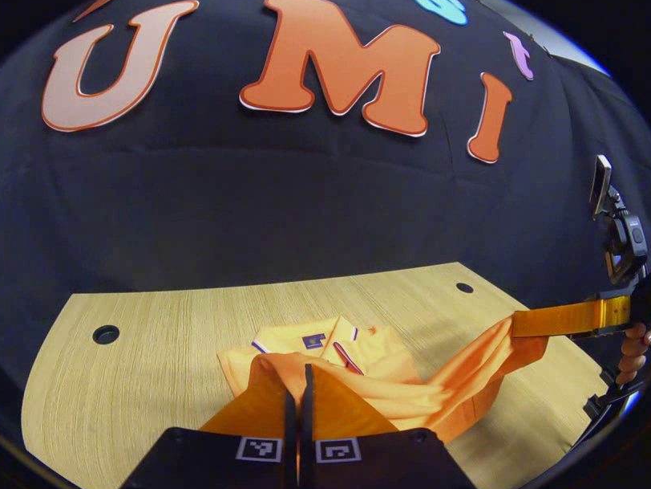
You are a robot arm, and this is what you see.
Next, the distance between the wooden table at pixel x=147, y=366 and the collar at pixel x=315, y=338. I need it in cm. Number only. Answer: 27.6
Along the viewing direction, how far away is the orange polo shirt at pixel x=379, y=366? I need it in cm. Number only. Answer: 33.8
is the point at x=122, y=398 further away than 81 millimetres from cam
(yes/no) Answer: yes
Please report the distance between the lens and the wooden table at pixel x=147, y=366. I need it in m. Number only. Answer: 0.267
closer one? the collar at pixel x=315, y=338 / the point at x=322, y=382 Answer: point at x=322, y=382
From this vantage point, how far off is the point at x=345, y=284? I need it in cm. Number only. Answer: 58.9
